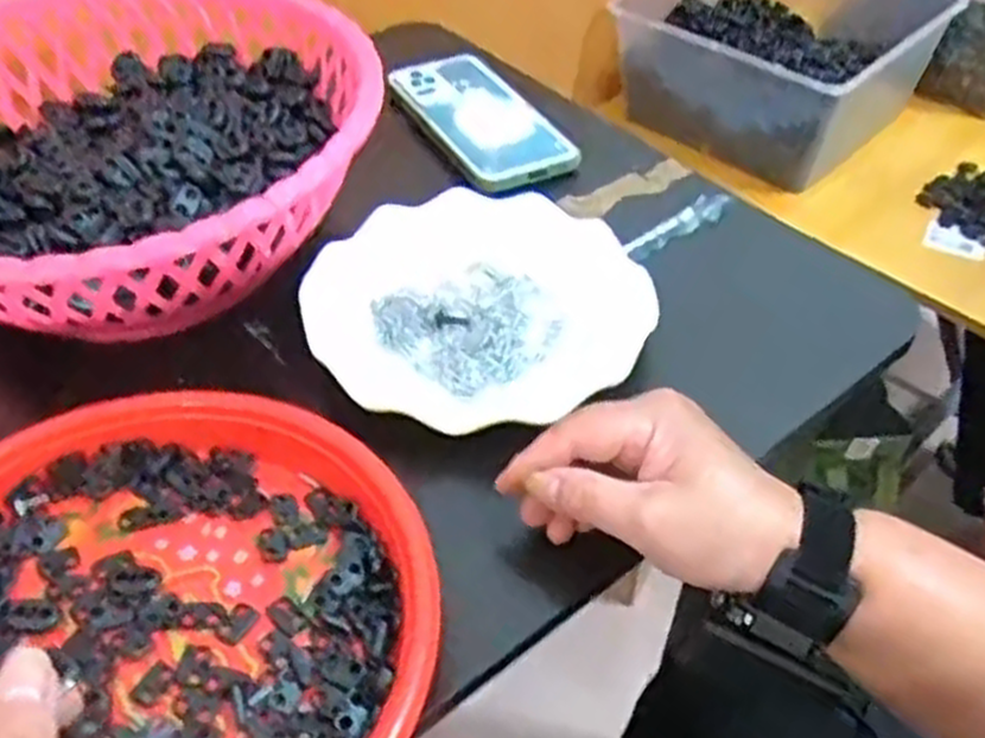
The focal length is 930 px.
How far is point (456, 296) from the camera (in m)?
0.51
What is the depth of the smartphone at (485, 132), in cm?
67.1
